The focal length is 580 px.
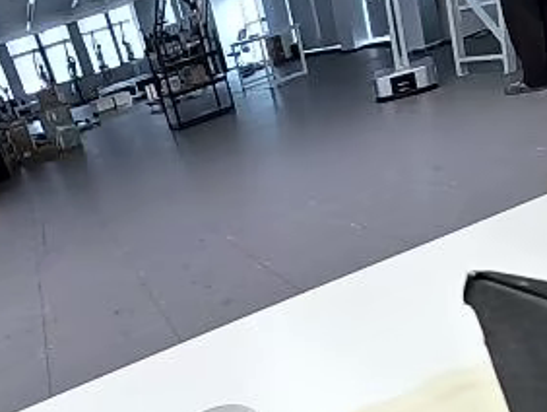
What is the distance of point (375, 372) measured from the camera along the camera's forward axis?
415 mm

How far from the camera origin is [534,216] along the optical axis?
0.593 metres

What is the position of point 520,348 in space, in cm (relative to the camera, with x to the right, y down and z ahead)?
(3.4, 2.0, 8.3)

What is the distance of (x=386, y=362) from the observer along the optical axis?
1.385 ft

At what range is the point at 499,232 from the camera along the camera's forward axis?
22.80 inches

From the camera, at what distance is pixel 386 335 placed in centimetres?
45.6

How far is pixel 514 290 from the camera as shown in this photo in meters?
0.085

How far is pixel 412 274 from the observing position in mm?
541

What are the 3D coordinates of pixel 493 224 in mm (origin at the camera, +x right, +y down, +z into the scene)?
(216, 20, 602)

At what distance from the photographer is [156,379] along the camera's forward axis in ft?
1.548

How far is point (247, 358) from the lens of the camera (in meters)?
0.470
